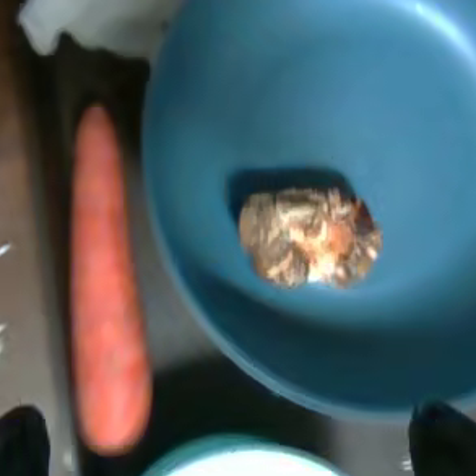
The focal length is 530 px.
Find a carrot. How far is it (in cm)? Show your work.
Position in the image: (109, 358)
Opposite edges: (89, 110), (119, 454)
Size in the image = sqrt((119 - 89)^2 + (454 - 110)^2) = 345 px
Actual size: about 13.6 cm
Depth = focal length * actual size / size in the image = 530 * 13.6 / 345 = 20.9 cm
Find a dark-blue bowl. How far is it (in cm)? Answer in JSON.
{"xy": [406, 70], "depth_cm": 24.5}
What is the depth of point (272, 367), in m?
0.194
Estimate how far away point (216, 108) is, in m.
0.220
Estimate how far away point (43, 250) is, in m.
0.220
